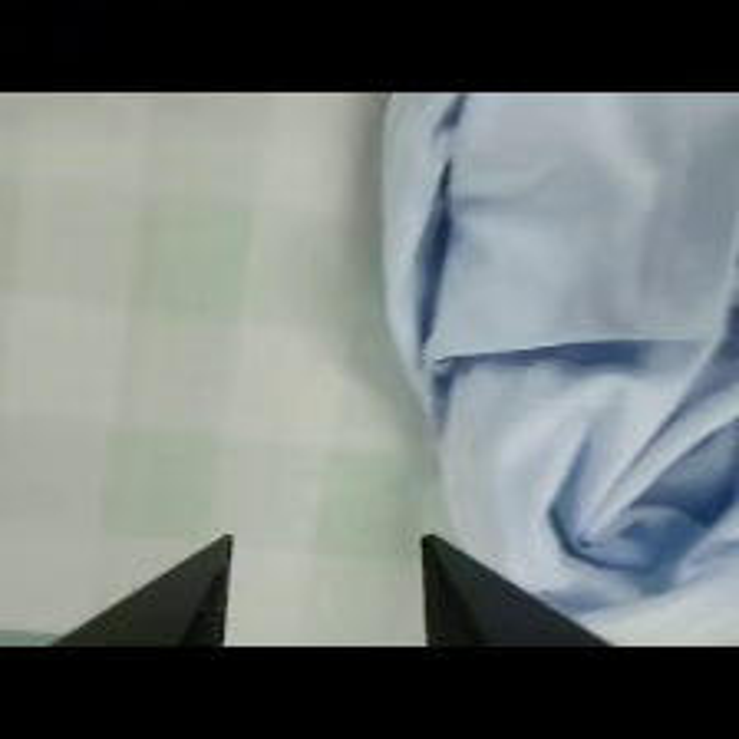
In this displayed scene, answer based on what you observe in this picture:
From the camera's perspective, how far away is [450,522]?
29.9 centimetres

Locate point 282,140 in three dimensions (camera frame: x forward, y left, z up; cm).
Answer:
(26.5, 1.4, 9.5)

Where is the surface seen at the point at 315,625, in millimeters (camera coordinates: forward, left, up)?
(306, 2, -87)

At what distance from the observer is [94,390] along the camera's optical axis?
0.285 metres

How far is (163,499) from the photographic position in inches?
11.58

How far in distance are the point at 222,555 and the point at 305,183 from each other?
0.147m

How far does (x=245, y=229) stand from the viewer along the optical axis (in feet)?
0.896

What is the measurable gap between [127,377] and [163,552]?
0.071 m

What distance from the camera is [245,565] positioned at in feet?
0.985

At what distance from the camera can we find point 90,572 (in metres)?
0.298

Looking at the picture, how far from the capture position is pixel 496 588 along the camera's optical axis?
6.21 inches

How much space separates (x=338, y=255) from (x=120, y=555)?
0.144 metres

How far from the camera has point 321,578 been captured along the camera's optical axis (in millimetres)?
302

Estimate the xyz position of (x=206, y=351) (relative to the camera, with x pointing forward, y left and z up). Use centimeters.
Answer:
(28.3, 4.3, 2.2)

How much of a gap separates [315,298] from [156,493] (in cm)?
9.7

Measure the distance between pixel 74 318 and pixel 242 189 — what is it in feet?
0.256

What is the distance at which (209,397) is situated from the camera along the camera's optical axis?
287 millimetres

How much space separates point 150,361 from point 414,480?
11.1 centimetres
